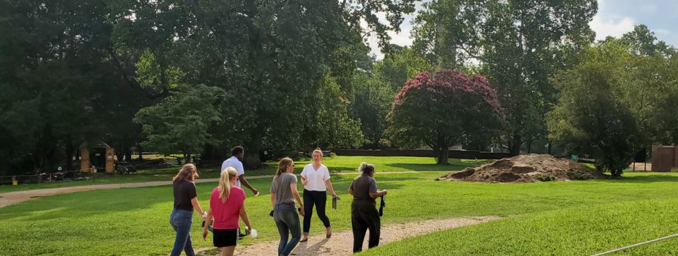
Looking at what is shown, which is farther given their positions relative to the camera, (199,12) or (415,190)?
(199,12)

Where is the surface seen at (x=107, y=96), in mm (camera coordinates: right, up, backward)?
(-15240, 2085, -40824)

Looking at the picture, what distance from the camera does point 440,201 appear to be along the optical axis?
62.8ft

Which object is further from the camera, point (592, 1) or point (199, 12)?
point (592, 1)

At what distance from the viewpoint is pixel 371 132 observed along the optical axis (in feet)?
235

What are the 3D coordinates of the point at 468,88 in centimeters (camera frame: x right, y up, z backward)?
(1030, 315, -5015)

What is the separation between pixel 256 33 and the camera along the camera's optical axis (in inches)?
1443

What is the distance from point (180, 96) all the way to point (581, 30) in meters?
38.4

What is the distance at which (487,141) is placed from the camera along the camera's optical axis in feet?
167

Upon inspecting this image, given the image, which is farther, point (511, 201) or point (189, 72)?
point (189, 72)

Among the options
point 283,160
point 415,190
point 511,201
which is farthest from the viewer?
point 415,190

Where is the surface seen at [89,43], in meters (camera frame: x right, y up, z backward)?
(-15.98, 5.45, -39.65)

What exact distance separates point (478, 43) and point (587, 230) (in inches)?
2077

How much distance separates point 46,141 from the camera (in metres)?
37.2

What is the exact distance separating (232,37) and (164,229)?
74.5 feet

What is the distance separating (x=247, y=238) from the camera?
13071 mm

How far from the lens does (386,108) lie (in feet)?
235

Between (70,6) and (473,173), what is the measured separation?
26.4 m

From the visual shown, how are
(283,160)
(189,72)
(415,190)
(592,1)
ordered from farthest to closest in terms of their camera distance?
(592,1) > (189,72) > (415,190) > (283,160)

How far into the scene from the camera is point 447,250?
9436 mm

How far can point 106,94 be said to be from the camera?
40.8 meters

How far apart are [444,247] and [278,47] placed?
2716 centimetres

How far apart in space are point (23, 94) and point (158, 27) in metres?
8.57
